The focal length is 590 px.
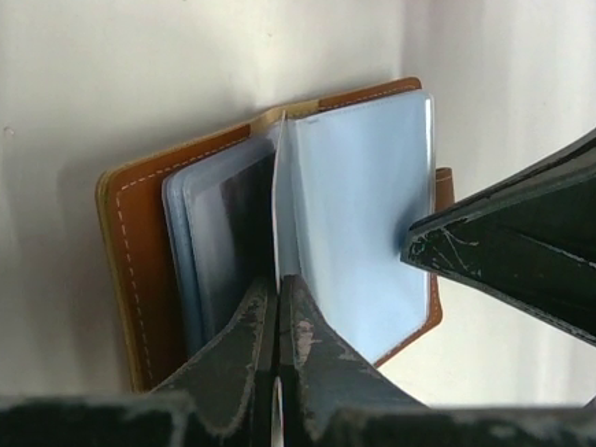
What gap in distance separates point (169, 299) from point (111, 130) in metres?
0.043

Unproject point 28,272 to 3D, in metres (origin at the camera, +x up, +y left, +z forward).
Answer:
(-0.010, 0.058, 0.127)

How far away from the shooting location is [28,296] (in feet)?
0.416

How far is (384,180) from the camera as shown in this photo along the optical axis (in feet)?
0.690

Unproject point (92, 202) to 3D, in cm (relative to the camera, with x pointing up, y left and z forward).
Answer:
(0.5, 4.8, 13.8)

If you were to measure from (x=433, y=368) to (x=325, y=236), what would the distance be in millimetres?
136

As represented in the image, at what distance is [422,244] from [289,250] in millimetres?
60

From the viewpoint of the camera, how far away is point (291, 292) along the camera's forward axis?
127mm

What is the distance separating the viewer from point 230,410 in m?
0.070

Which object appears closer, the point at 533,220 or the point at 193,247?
the point at 193,247

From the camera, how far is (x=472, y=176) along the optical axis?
1.025 ft

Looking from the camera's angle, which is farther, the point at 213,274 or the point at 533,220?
the point at 533,220

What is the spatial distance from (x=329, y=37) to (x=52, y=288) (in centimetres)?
12.8

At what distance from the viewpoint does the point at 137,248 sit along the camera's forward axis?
0.134 m

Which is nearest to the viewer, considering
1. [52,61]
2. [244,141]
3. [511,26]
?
[52,61]

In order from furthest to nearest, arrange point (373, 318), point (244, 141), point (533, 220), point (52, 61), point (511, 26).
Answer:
1. point (511, 26)
2. point (373, 318)
3. point (533, 220)
4. point (244, 141)
5. point (52, 61)

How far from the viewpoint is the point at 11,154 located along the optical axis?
0.400 feet

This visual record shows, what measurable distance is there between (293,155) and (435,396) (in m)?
0.177

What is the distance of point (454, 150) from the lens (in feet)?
0.964

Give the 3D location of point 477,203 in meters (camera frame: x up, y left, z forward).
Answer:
(0.007, -0.061, 0.202)

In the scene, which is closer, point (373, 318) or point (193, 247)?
point (193, 247)

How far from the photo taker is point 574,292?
19.6 cm

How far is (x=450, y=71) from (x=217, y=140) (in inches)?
6.58
